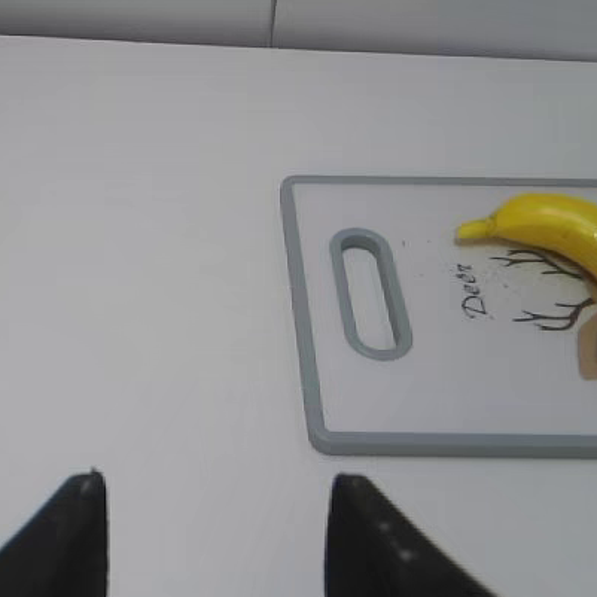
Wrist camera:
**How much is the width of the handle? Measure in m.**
Edge to edge, the handle spans 0.039 meters.

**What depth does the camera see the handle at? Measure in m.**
From where the picture was taken, the handle is about 0.493 meters away.

